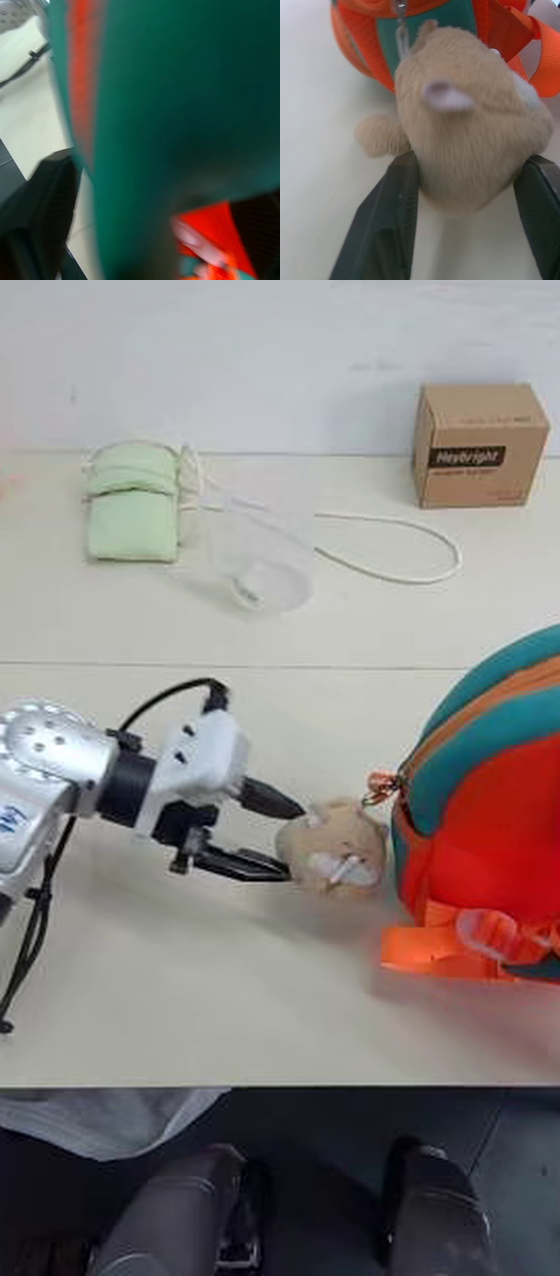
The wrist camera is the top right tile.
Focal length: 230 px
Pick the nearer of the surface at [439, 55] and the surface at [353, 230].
surface at [353, 230]
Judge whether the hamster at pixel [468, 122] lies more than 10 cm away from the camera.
no
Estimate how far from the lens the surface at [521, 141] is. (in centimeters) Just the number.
7.6
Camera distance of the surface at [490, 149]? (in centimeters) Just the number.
7.6
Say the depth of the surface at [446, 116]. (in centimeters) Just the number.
7.7
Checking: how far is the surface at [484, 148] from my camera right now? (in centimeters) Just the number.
7.6
